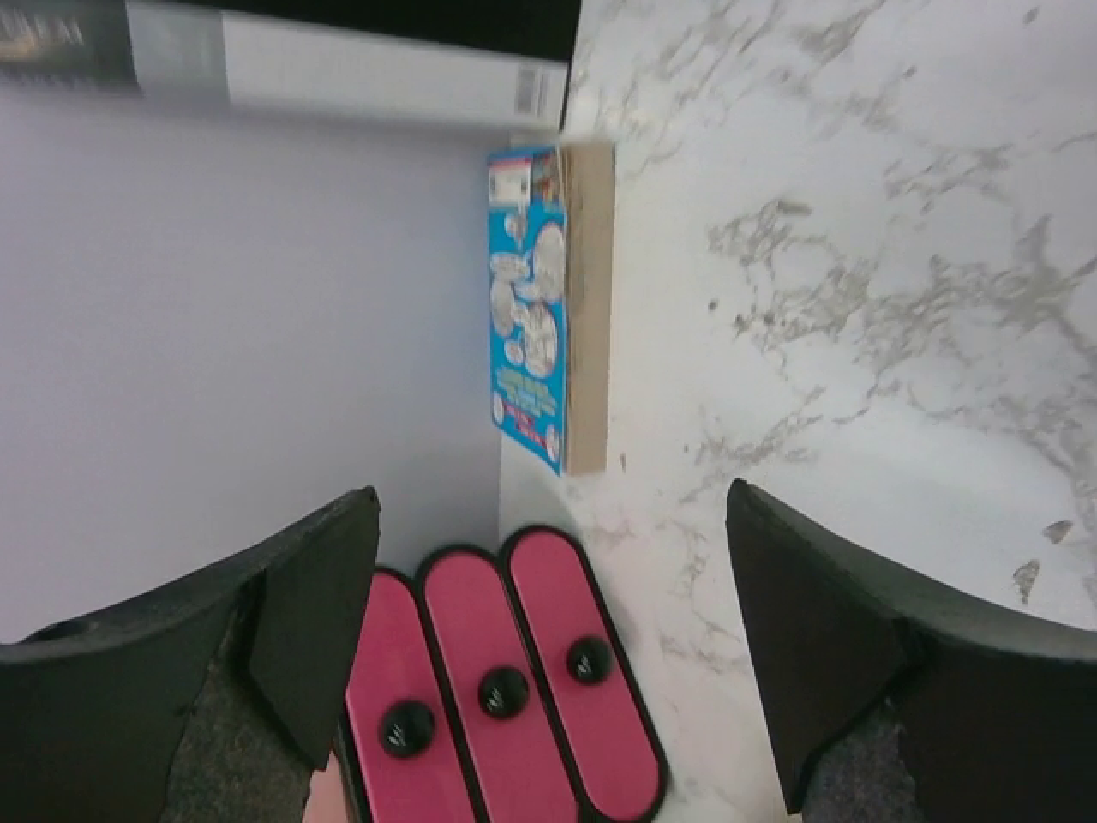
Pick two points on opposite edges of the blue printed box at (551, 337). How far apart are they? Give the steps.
Physical span ≈ 19.4 cm
Edges: (551, 146), (551, 465)
Span in the image = 465 − 146 = 319 px
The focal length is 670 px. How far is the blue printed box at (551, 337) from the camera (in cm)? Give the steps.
Depth = focal length × physical span ÷ span in the image = 670 × 19.4 ÷ 319 = 40.7 cm
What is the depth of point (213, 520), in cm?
46.8
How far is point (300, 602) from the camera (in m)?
0.103
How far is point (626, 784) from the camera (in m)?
0.398
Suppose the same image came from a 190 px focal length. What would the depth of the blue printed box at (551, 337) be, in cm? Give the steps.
Depth = focal length × physical span ÷ span in the image = 190 × 19.4 ÷ 319 = 11.6 cm
